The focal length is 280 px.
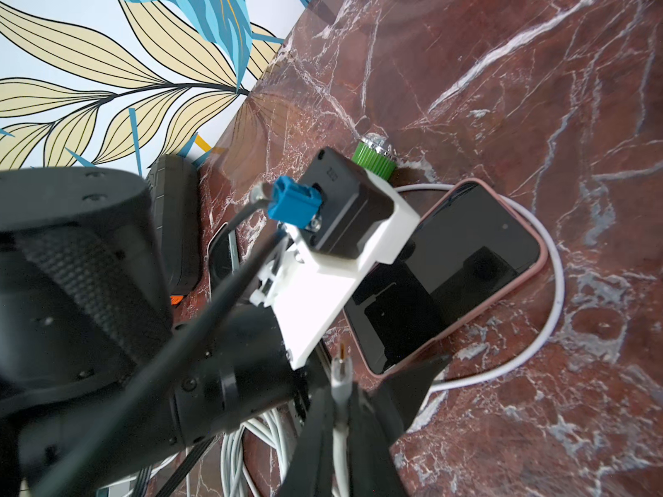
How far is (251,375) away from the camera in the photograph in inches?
5.44

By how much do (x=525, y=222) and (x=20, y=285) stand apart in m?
0.22

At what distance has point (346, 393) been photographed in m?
0.09

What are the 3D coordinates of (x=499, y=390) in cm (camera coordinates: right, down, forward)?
(10.4, 8.2, 17.1)

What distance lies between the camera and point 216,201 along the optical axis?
526 mm

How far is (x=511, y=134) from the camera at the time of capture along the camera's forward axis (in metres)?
0.19

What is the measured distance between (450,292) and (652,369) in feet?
0.32

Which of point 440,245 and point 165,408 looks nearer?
point 165,408

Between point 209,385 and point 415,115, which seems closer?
point 209,385

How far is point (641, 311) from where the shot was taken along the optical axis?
0.444ft

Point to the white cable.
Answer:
[557, 310]

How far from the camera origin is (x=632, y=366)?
13.5cm

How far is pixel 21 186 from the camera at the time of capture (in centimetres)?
9.3

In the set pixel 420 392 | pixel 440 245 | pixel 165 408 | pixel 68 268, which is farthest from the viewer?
pixel 440 245

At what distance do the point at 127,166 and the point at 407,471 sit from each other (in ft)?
2.29

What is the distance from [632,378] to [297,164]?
345 mm

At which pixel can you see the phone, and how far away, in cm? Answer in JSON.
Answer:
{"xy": [465, 266], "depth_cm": 18.8}

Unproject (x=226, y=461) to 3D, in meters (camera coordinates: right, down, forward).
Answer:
(-0.114, 0.217, 0.312)

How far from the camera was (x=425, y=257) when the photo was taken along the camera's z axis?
0.21 m
